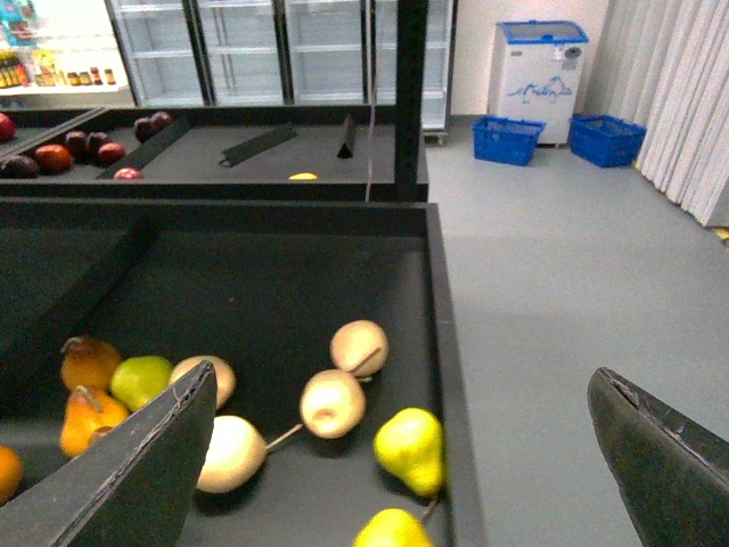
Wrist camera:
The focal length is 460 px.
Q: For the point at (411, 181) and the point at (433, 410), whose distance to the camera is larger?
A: the point at (411, 181)
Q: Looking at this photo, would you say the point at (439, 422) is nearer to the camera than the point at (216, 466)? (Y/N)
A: N
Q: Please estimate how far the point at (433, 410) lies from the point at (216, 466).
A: 26.3 centimeters
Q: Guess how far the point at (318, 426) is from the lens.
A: 52.3 centimeters
